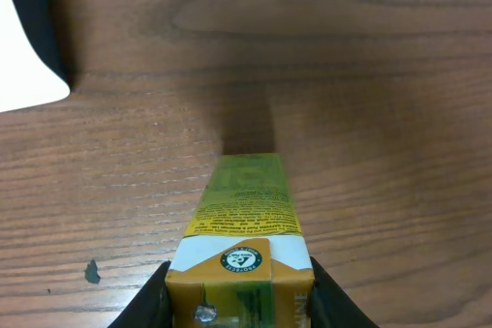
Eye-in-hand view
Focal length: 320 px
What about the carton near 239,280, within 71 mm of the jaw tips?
yes

